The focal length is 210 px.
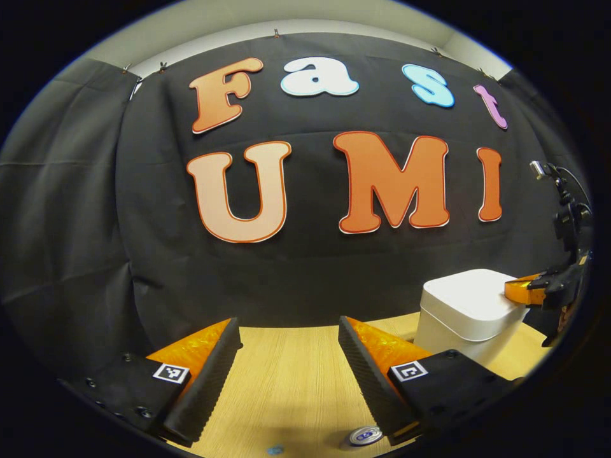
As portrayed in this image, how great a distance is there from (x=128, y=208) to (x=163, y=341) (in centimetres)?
52.3

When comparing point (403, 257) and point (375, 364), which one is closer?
point (375, 364)

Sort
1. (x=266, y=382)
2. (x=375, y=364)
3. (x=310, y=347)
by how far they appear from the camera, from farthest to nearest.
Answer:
(x=310, y=347) → (x=266, y=382) → (x=375, y=364)

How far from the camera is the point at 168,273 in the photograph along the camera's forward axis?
511 mm

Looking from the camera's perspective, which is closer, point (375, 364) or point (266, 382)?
point (375, 364)

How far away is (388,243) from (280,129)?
18.27 inches

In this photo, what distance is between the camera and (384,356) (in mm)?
81

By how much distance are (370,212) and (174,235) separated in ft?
1.88

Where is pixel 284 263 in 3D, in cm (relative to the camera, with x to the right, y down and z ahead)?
(-5.5, 10.6, 54.0)

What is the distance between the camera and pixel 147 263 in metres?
0.47

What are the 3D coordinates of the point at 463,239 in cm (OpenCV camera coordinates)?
(49.9, 3.4, 50.0)

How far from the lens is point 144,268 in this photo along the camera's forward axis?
1.536ft

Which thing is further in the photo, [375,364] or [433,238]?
[433,238]

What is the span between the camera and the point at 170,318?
0.50m

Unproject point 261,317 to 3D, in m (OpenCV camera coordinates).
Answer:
(-0.131, 0.315, 0.570)

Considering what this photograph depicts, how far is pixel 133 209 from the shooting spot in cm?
45.3

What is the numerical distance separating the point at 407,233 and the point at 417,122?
0.39 m

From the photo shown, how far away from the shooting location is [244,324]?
57.2cm

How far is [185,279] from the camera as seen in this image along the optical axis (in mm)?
537

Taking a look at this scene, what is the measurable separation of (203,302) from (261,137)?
592mm

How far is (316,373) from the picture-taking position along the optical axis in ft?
1.18

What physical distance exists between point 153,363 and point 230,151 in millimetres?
575

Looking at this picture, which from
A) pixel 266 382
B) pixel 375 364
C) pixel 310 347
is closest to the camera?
pixel 375 364
